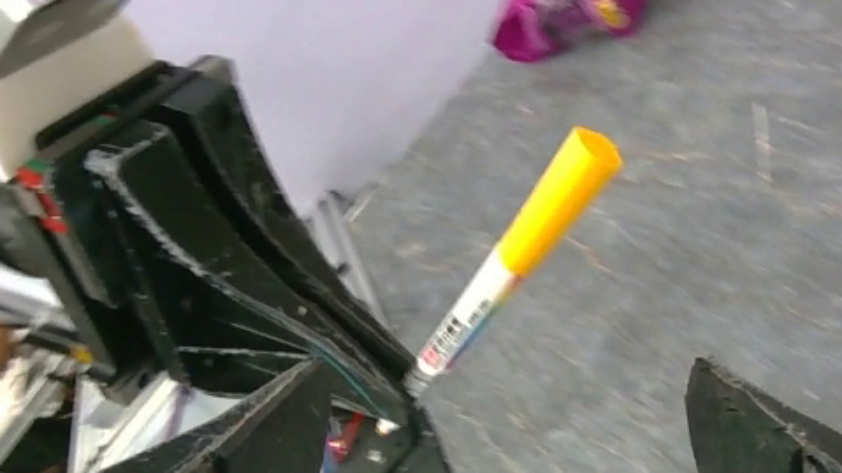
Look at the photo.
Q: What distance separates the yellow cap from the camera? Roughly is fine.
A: approx. 144 mm
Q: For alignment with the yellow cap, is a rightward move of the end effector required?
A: yes
